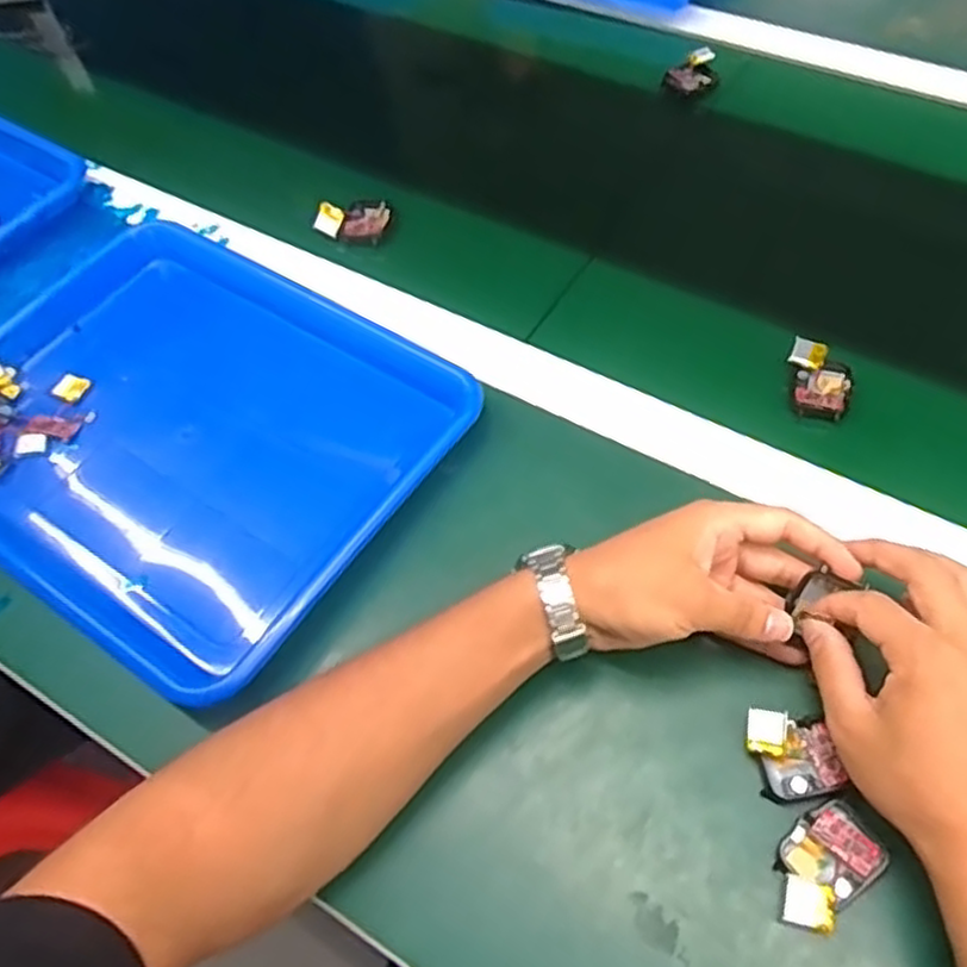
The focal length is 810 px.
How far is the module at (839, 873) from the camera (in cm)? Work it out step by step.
Opposite edges: (863, 826), (781, 920)
Real size: about 5.8 cm
Size in pixels = sqrt((863 - 781)^2 + (920 - 826)^2) = 125 px
Distance = focal length * real size / size in pixels = 810 * 5.8 / 125 = 37.6 cm
